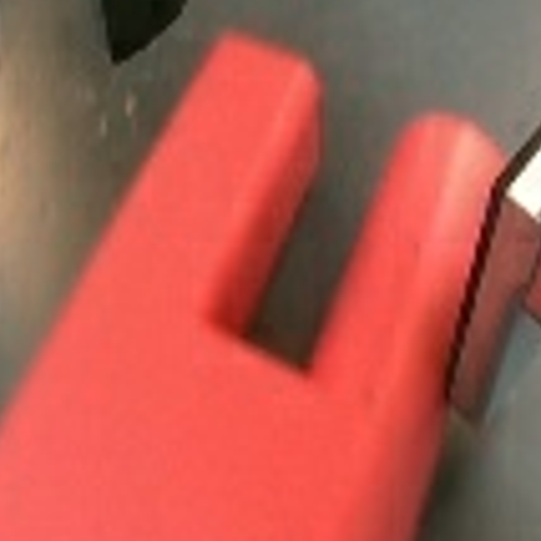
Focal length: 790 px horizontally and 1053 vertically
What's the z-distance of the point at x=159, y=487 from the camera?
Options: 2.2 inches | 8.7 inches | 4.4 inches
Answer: 4.4 inches
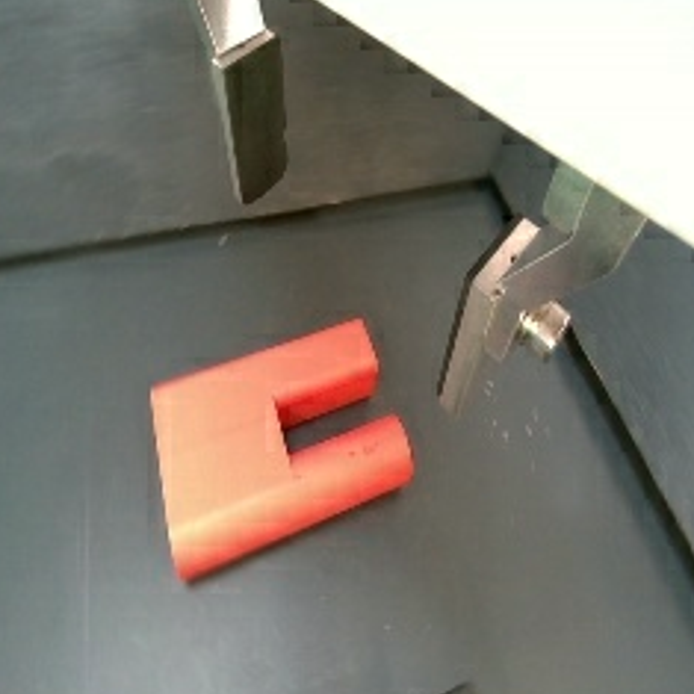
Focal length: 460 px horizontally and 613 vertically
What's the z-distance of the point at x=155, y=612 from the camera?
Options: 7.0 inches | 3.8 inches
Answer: 7.0 inches
